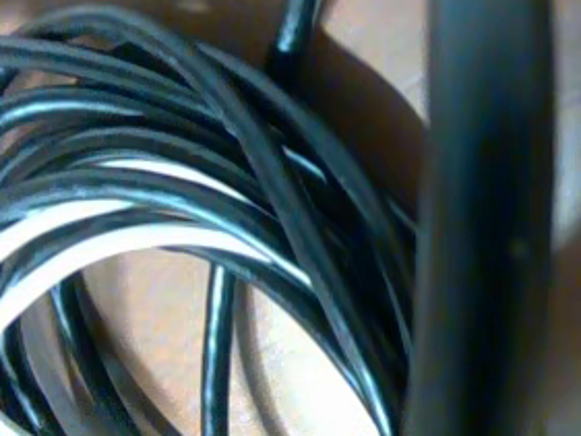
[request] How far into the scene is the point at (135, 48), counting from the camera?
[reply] 99 mm
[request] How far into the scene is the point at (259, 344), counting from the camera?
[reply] 111 mm
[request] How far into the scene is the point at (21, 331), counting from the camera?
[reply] 150 mm
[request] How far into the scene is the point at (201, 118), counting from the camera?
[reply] 93 mm
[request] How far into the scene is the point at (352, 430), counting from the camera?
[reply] 106 mm
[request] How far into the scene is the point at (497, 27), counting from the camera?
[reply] 73 mm
